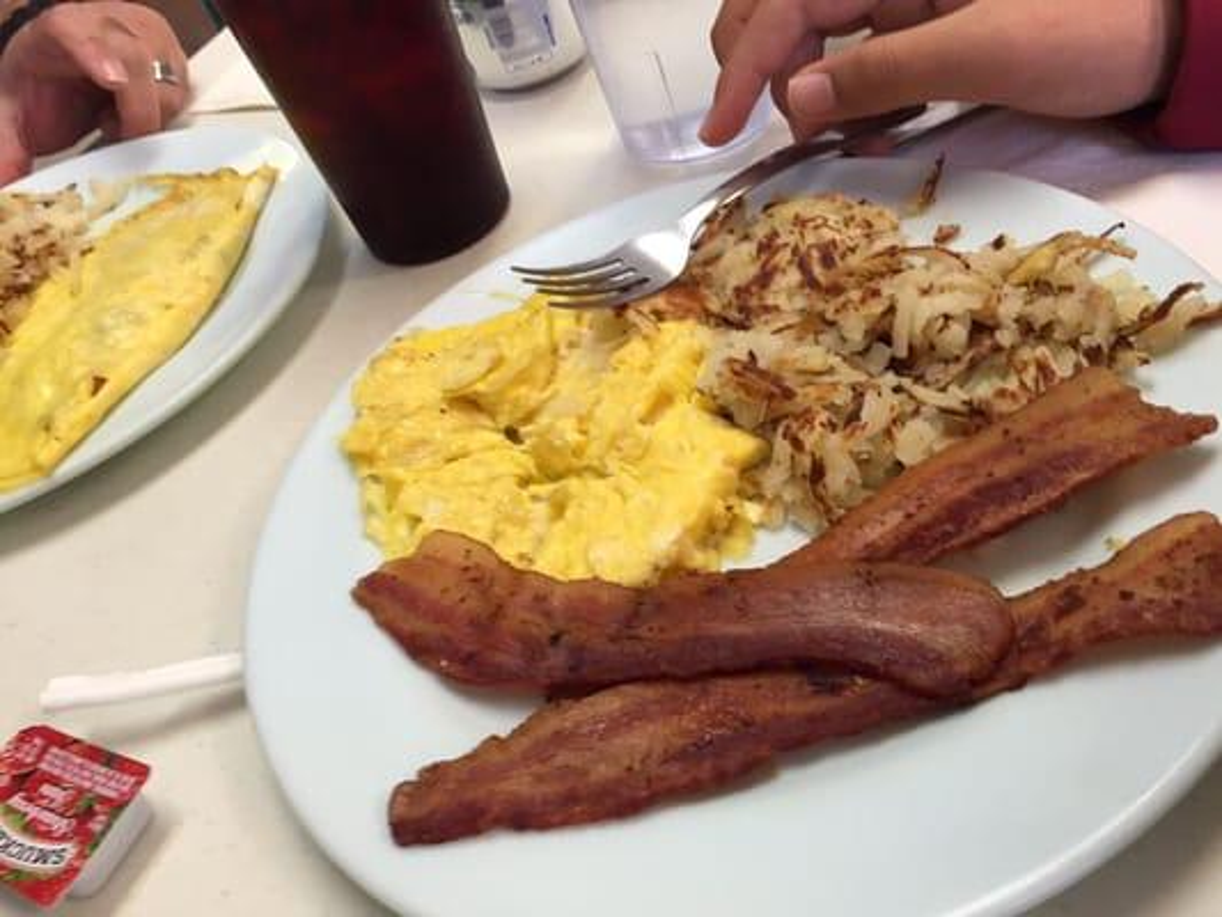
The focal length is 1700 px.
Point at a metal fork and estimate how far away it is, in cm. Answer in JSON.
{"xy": [675, 239], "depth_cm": 51.1}
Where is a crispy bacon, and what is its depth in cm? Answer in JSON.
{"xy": [684, 620], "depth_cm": 40.0}
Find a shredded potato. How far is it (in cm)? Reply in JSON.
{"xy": [897, 338], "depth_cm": 45.7}
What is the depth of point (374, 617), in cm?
43.3
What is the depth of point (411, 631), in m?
0.42
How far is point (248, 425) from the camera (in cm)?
54.7
